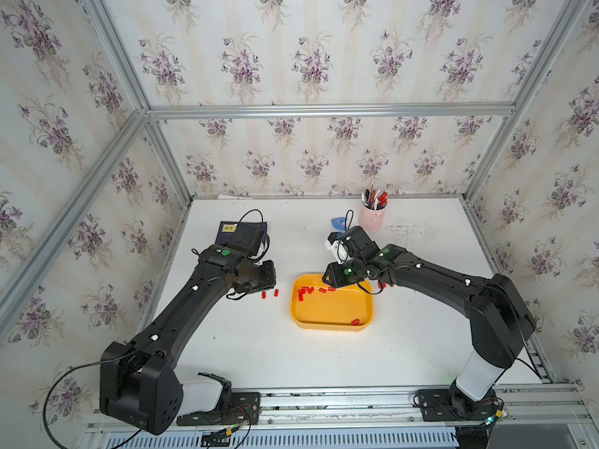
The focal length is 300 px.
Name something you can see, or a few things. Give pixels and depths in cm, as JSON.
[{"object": "dark blue notebook", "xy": [226, 228], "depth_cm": 109.6}, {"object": "aluminium front rail", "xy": [558, 419], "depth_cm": 73.3}]
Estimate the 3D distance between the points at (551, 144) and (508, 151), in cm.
17.6
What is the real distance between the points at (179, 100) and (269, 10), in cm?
39.7
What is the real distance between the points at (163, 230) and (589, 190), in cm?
132.5
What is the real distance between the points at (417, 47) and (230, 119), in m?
0.623
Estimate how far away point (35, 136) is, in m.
0.608
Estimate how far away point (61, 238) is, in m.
0.616
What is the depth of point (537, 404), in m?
0.765
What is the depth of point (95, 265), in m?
0.769
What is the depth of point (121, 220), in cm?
87.8
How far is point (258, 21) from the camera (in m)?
0.797
